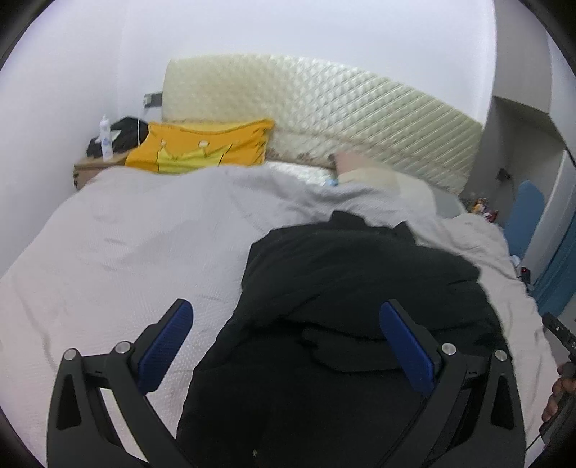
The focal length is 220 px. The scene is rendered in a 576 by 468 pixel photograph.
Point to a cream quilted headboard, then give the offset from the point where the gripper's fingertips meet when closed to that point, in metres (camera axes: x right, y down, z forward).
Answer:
(324,115), offset (0.172, -0.565, 0.729)

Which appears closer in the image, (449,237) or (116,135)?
(449,237)

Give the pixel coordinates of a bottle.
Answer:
[105,139]

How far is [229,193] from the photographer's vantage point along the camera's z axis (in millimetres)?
508

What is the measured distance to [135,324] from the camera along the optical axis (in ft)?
0.850

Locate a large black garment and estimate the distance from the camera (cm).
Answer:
(346, 288), 23.4 cm

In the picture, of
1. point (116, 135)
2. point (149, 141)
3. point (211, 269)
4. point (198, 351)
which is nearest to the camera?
point (198, 351)

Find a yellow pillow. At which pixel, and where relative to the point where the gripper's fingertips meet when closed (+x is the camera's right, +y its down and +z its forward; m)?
[202, 148], offset (-0.319, -0.374, 0.630)

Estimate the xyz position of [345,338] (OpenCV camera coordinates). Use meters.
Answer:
(0.065, 0.111, 0.215)

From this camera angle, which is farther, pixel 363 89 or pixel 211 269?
pixel 363 89

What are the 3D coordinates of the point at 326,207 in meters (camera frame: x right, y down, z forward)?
(0.105, -0.075, 0.557)

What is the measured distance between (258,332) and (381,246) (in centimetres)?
19.4

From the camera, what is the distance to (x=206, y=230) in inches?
16.89

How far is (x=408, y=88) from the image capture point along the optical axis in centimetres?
72.6

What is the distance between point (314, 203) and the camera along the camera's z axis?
0.544 m

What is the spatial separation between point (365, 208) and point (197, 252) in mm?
442

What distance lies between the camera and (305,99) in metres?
0.824

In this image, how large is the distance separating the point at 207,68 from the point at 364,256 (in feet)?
3.372

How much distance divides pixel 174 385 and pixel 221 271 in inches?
8.40

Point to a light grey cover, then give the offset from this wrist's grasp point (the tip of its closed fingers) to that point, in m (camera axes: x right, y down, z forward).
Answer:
[126,259], offset (-0.309, 0.010, 0.218)

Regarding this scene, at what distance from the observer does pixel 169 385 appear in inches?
8.00

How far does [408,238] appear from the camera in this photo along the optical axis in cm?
46.1
